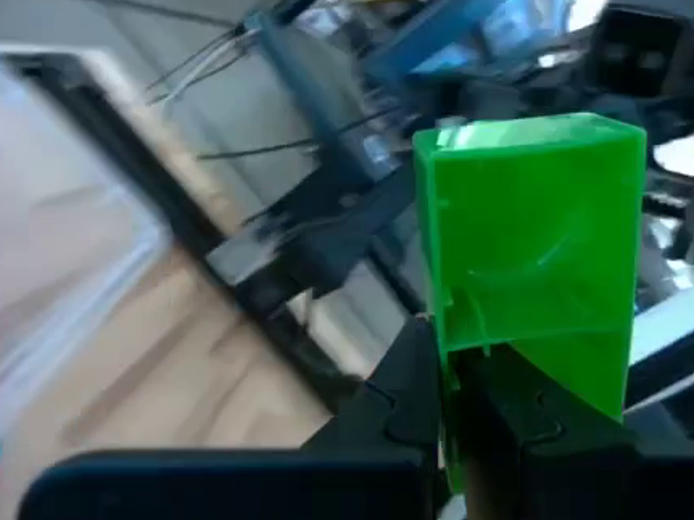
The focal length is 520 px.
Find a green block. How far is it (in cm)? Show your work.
Pixel: (530, 182)
Edge pixels: (425, 254), (635, 269)
Size in pixels = √((635 - 425)² + (269 - 254)²) = 211 px
True size ≈ 3.5 cm
Distance = focal length × true size / size in pixels = 520 × 3.5 / 211 = 8.6 cm
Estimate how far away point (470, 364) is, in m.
0.082
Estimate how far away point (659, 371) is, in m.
0.618
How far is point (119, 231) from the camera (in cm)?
56.5
